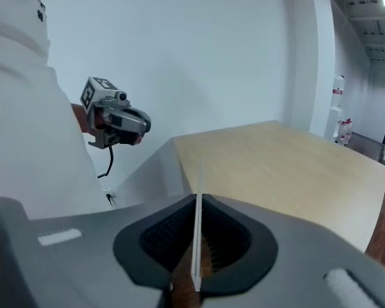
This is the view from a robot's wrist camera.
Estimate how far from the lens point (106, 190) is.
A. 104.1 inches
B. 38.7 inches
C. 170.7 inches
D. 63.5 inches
B
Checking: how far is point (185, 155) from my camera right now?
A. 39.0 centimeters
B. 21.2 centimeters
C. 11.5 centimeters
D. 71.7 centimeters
D
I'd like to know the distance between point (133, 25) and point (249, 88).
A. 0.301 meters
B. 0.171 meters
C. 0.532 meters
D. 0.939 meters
D
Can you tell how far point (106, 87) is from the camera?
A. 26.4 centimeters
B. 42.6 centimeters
A
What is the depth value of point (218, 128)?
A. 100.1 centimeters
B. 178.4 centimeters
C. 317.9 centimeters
A
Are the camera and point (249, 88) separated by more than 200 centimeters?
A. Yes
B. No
B
